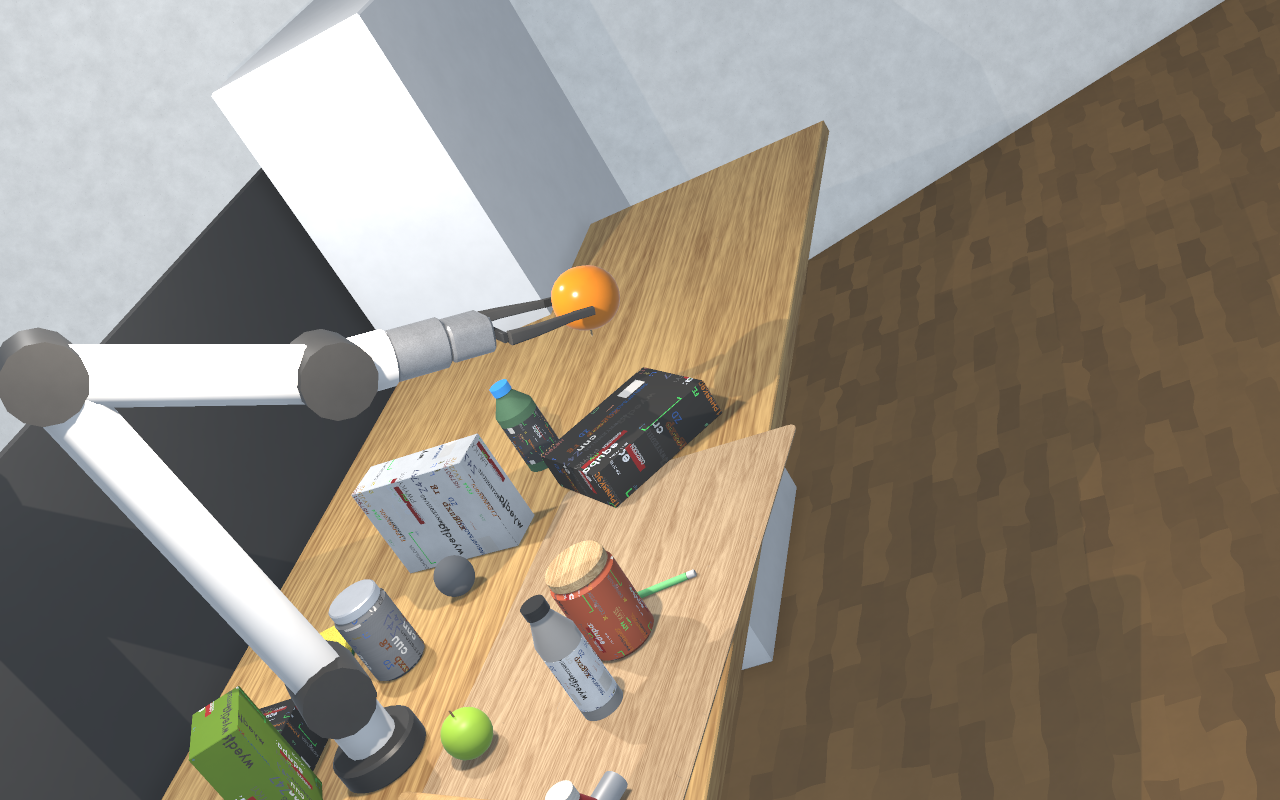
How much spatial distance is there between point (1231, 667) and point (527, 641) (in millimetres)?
1307

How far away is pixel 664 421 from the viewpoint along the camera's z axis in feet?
6.678

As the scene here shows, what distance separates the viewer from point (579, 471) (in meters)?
2.031

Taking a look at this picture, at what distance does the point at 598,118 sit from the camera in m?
4.412

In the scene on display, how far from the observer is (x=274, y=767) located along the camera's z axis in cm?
171.2

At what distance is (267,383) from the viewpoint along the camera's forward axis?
5.278ft

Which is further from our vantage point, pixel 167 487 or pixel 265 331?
pixel 265 331

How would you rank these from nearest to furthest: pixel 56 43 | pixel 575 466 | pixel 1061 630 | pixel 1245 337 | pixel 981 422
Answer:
1. pixel 575 466
2. pixel 1061 630
3. pixel 1245 337
4. pixel 981 422
5. pixel 56 43

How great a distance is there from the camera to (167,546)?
161.2cm

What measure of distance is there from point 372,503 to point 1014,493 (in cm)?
159.6

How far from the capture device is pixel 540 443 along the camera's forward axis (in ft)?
7.263

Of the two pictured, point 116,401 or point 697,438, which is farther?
point 697,438

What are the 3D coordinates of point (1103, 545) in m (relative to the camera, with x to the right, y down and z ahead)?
(0.906, 0.284, 2.901)

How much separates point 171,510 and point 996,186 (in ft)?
10.977

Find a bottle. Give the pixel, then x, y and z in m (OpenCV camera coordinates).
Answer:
(572, 660), at (-0.073, 0.281, 1.604)

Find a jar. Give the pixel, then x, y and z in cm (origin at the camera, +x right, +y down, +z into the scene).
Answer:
(376, 630), at (-33.9, 29.6, 190.9)

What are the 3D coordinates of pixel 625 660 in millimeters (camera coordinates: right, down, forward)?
(-17, 300, 1709)

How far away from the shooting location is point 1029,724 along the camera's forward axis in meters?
2.617

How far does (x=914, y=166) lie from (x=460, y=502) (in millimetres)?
2981
